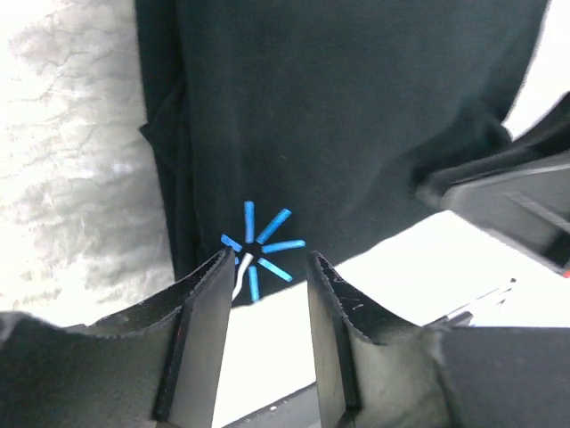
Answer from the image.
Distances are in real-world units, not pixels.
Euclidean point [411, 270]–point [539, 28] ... 21.5 centimeters
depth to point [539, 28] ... 22.8 centimeters
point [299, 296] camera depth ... 24.3 centimeters
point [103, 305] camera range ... 15.3 centimeters
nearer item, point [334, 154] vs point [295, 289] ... point [334, 154]
